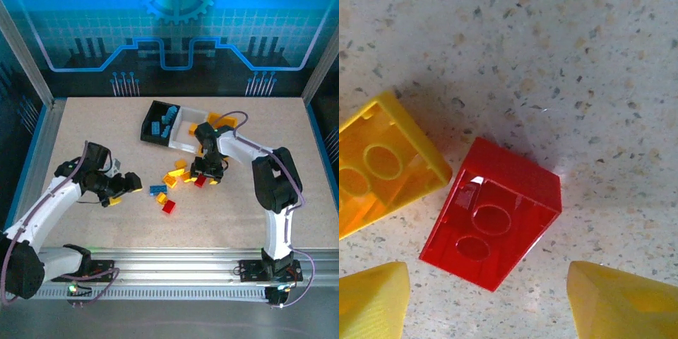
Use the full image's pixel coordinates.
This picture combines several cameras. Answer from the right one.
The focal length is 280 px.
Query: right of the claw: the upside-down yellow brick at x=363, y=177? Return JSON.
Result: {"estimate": false}
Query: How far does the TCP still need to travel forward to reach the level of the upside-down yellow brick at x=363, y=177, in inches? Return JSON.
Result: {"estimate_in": 0.5}
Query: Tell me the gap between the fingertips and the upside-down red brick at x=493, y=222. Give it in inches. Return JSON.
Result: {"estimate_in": 0.7}
